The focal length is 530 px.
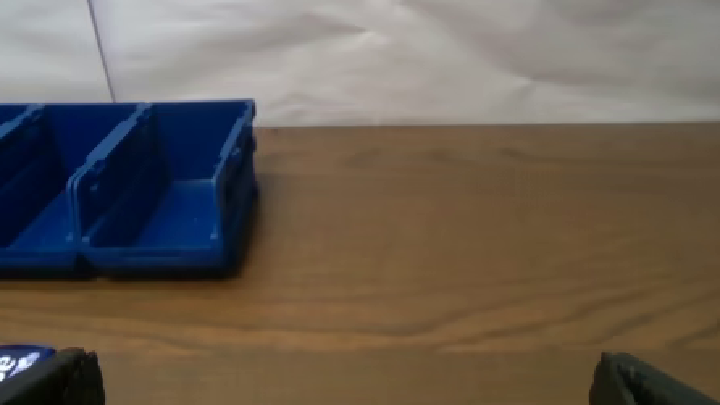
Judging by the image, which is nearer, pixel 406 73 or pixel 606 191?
pixel 606 191

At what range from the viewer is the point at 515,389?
0.982 ft

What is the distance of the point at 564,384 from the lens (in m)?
0.302

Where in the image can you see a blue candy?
(0, 371)

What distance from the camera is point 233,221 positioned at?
38.6 centimetres

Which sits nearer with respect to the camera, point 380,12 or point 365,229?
point 365,229

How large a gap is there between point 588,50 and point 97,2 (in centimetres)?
51.7

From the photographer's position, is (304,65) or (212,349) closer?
(212,349)

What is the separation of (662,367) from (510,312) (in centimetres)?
9.1

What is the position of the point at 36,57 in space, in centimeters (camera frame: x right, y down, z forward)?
(-35.3, -15.9, 56.5)

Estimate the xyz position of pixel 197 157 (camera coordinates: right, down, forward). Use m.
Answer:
(-0.151, -0.042, 0.488)

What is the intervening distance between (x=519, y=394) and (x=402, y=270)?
4.87 inches

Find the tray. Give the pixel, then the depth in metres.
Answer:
(162, 226), 0.438 metres

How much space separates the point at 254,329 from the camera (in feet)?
1.118

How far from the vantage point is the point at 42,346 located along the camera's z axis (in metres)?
0.329

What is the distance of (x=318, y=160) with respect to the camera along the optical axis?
1.774 feet

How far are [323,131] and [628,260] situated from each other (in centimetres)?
34.2

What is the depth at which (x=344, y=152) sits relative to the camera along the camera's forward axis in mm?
558

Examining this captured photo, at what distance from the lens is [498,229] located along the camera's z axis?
17.04 inches
